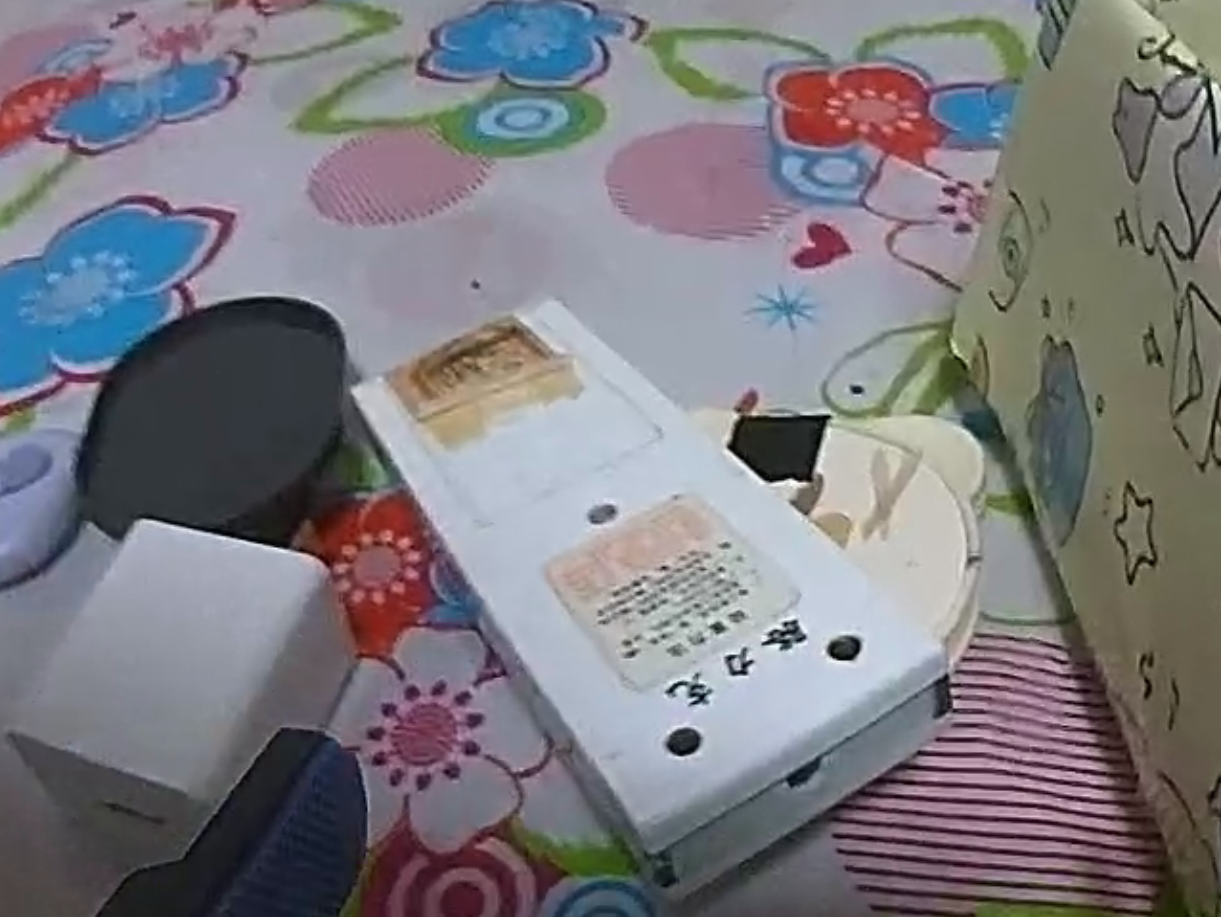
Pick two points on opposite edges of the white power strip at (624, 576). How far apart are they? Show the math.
Physical size ≈ 4.3 cm
Edges: (503, 654), (765, 486)
Size in pixels = √((765 − 503)² + (654 − 486)²) = 311 px
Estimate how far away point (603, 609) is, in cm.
15.1
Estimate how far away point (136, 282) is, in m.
0.270
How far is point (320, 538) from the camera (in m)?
0.206
